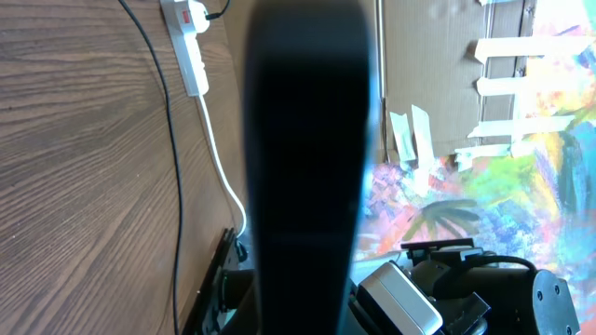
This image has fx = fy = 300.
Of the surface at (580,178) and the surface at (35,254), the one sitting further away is the surface at (580,178).
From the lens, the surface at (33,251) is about 224 mm away.
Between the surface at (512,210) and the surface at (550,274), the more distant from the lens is the surface at (512,210).
